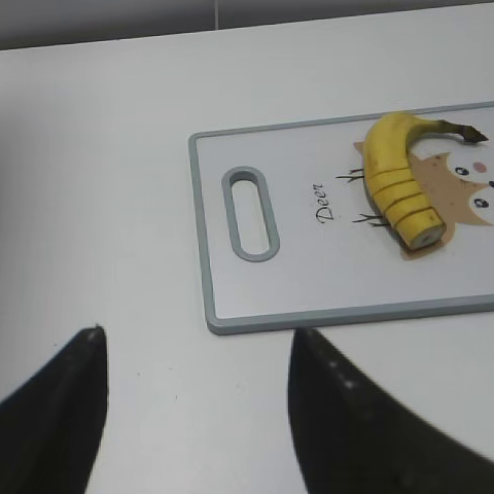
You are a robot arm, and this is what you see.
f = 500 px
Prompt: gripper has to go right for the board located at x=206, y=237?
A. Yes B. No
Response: A. Yes

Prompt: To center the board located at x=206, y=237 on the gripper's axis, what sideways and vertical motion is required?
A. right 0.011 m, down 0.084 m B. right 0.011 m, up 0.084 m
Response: A. right 0.011 m, down 0.084 m

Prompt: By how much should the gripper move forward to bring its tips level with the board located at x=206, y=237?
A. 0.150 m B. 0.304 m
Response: B. 0.304 m

